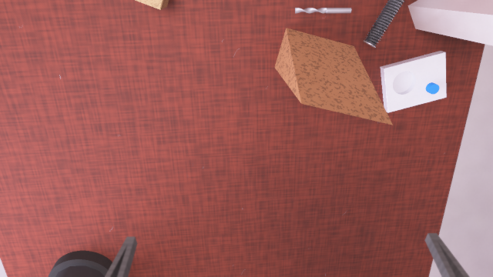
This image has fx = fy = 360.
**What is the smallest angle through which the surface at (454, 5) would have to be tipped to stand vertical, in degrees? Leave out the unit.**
0

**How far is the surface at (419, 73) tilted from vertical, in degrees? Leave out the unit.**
89

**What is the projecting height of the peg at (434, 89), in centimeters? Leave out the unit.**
0.7

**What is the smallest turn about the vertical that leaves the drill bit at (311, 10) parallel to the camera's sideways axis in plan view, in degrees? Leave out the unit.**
0

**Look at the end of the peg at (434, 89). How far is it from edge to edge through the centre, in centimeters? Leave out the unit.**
1.2

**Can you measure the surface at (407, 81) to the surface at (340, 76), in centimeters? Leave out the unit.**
13.4

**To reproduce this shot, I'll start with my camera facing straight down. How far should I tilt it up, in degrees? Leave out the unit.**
24

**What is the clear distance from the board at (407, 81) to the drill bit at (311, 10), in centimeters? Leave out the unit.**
7.4

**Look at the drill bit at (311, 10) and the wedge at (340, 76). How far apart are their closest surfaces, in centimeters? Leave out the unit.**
1.7

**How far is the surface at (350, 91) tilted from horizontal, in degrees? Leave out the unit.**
72

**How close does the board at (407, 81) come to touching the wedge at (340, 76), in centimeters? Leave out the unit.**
4.0

